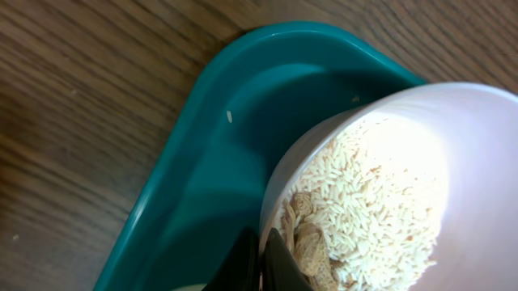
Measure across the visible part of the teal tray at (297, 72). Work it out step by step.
Real size ≈ 16.3 cm
Opposite edges: (103, 269), (355, 37)
Size in the image = √((355 - 103)² + (269 - 37)²) = 343 px
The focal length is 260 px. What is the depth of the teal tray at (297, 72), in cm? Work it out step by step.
Distance = focal length × real size / size in the image = 260 × 16.3 / 343 = 12.4 cm
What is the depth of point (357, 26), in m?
0.121
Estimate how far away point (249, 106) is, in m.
0.117
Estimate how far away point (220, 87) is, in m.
0.108
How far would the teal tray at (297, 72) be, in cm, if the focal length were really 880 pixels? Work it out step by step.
Distance = focal length × real size / size in the image = 880 × 16.3 / 343 = 41.8 cm
